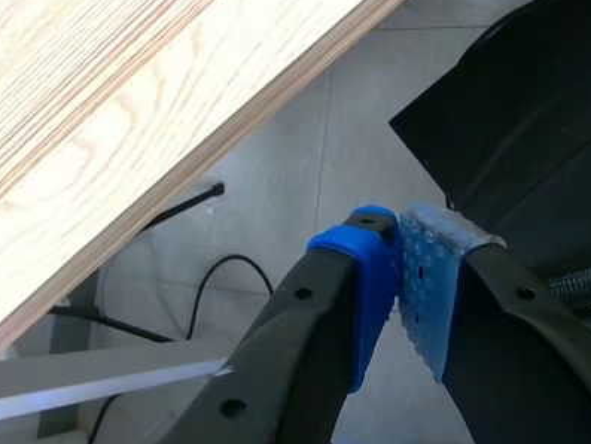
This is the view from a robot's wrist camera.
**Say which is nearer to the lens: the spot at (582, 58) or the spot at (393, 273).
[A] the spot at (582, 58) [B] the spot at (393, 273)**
B

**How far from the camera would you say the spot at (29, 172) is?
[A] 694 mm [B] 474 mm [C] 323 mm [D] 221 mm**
D

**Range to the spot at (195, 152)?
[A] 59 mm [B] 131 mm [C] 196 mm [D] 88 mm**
C

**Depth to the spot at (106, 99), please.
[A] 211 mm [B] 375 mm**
A

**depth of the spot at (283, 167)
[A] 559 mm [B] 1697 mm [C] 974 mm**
C

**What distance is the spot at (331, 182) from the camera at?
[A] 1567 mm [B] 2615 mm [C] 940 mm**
C

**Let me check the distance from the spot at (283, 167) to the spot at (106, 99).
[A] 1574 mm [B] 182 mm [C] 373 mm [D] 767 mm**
D

